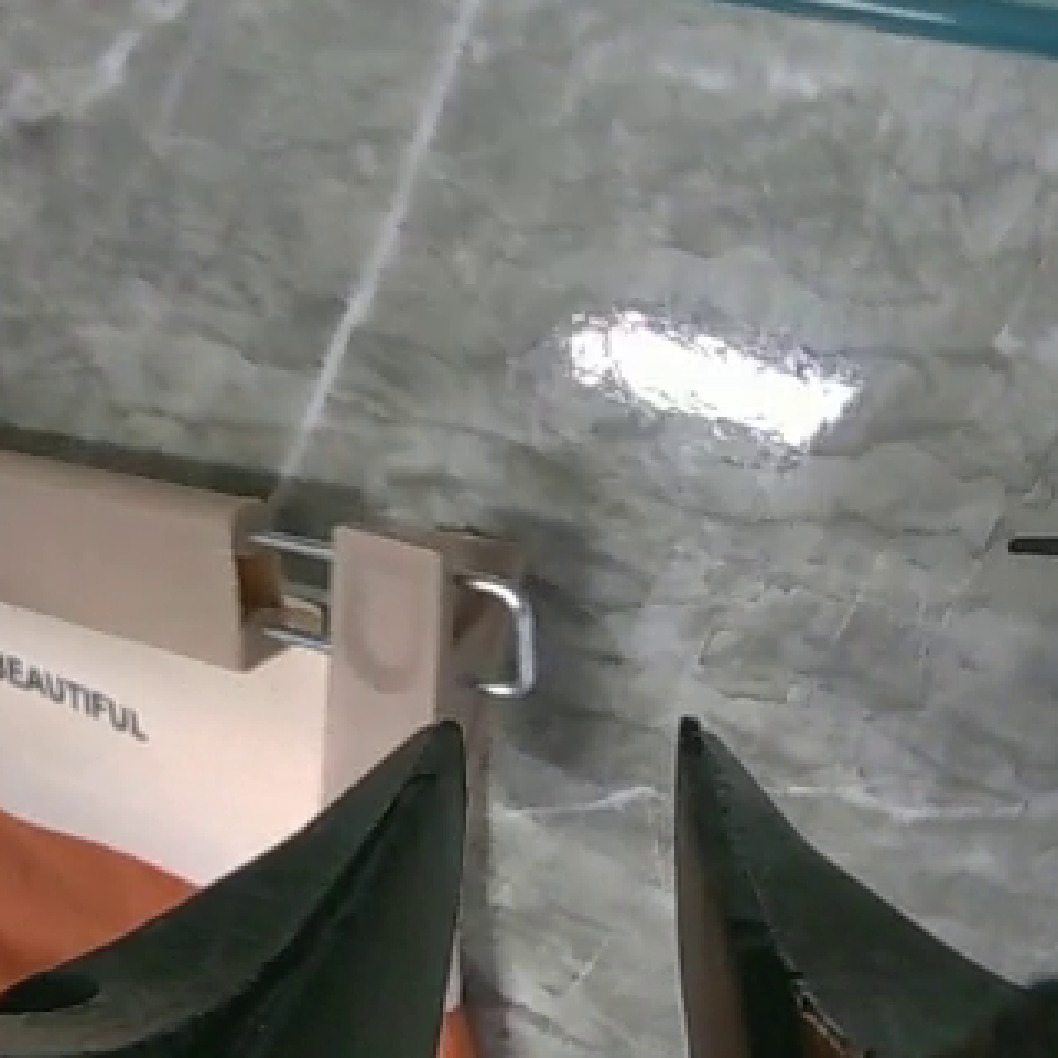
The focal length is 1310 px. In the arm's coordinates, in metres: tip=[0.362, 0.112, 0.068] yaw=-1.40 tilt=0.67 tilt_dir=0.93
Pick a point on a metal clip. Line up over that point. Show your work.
Metal clip: pixel (279, 543)
Spot straight below the gripper: (751, 593)
Gap right in the picture ≈ -0.071 m
Gap up in the picture ≈ 0.002 m
Picture right, in the arm's axes = (cos(yaw), sin(yaw)) = (cos(-1.40), sin(-1.40)) = (0.170, -0.985)
Picture up, in the arm's axes = (-sin(yaw), cos(yaw)) = (0.985, 0.170)
Move = gap right × picture right + gap up × picture up = -0.071 × (0.170, -0.985) + 0.002 × (0.985, 0.170) = (-0.010, 0.070) m
New position = tip + move = (0.362, 0.112) + (-0.010, 0.070) = (0.352, 0.182) m
Distance to move = √((-0.010)² + 0.070²) = 0.071 m
Lined up to begin with (within 0.02 m)? 0.071 ≥ 0.02, so no
